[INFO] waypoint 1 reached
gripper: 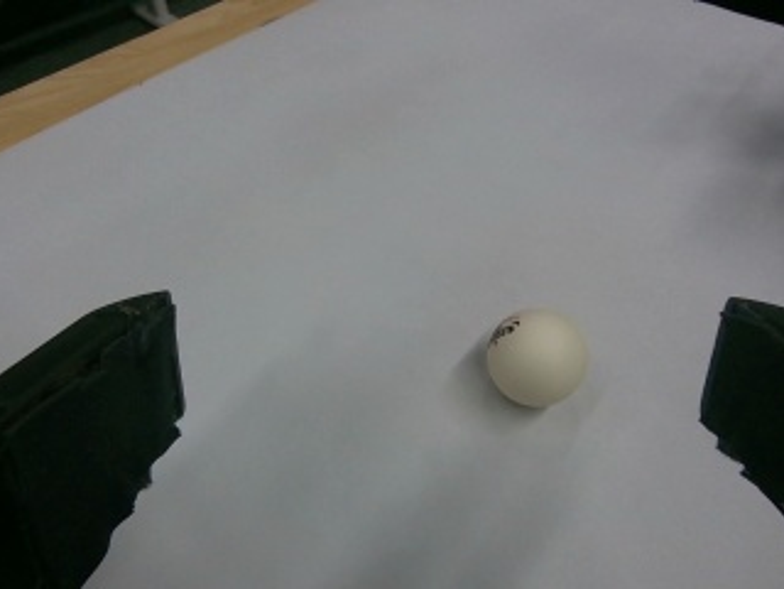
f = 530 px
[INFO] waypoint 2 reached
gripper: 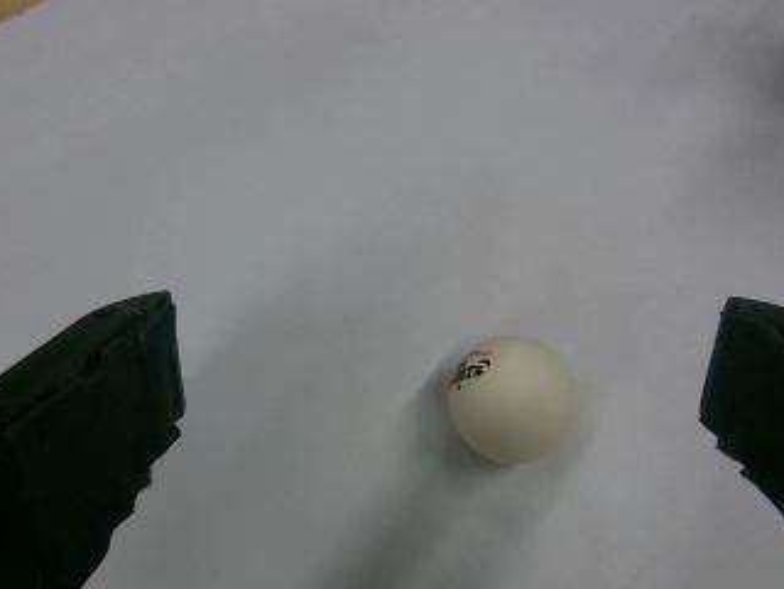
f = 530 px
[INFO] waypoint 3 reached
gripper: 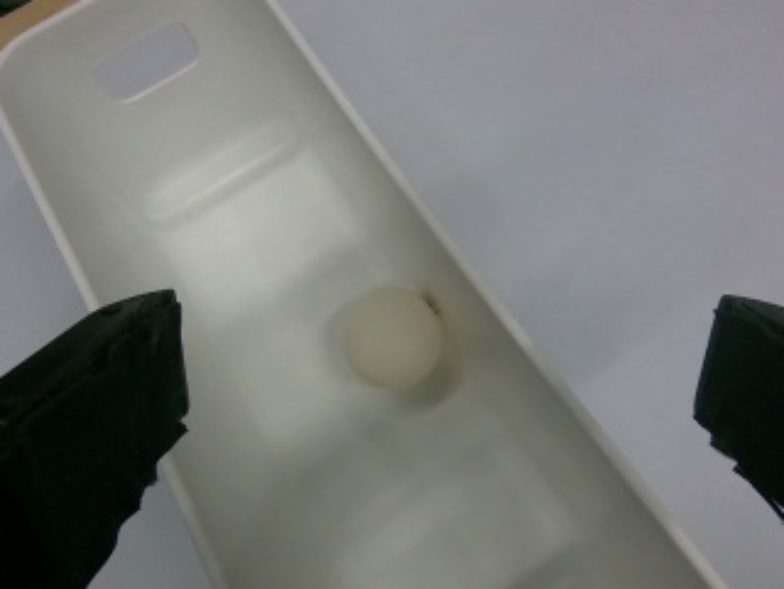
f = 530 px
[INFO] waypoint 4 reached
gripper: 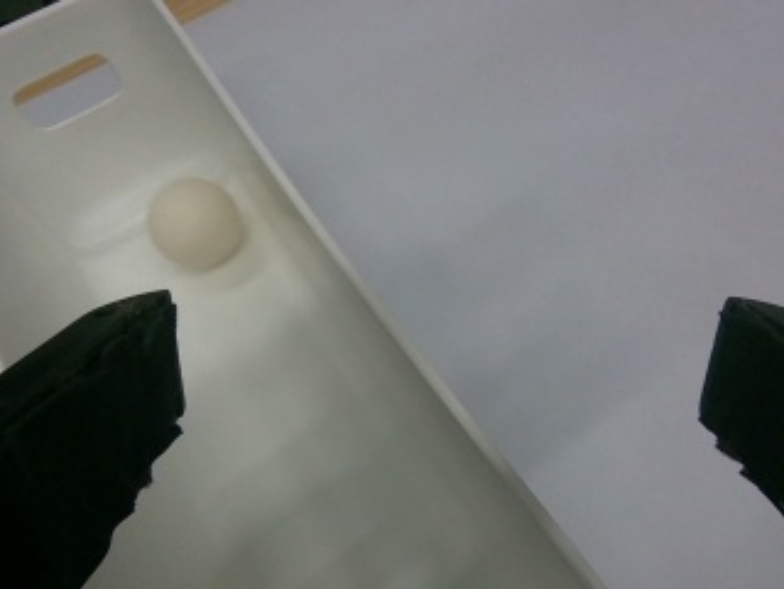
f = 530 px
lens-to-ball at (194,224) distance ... 236 mm
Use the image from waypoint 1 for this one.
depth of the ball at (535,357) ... 203 mm
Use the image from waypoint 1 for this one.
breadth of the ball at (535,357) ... 39 mm
